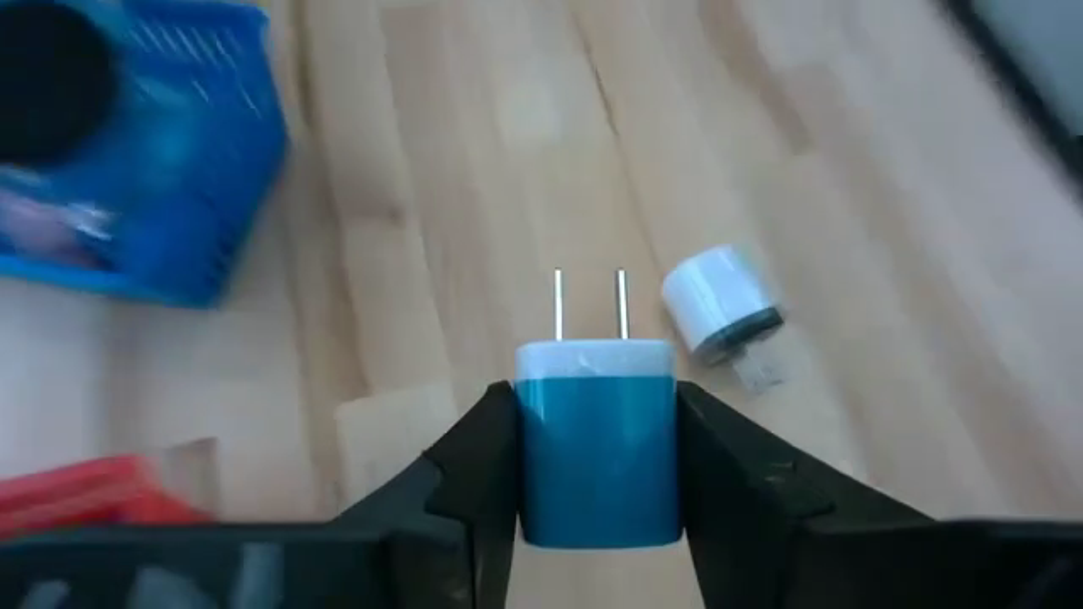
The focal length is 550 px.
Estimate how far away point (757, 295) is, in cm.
17.9
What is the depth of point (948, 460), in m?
0.187
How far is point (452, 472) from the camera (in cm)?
6.8
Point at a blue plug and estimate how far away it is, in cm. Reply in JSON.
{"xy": [596, 389], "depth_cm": 9.0}
